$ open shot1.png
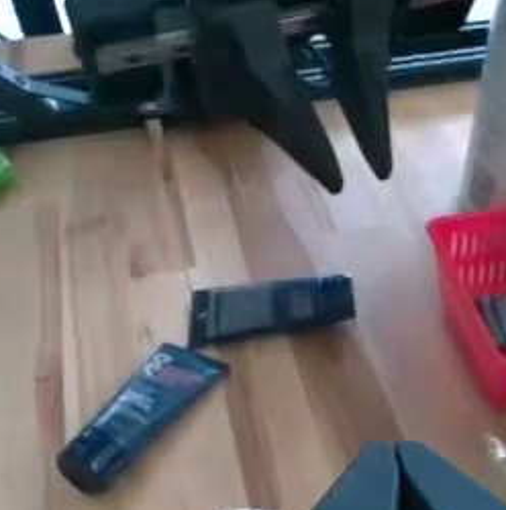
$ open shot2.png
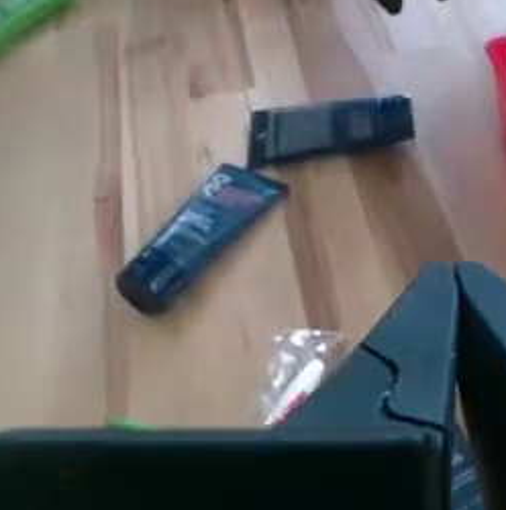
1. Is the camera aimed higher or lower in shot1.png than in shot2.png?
higher
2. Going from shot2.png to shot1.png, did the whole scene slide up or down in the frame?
down
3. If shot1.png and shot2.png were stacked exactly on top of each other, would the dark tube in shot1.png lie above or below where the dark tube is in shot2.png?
below
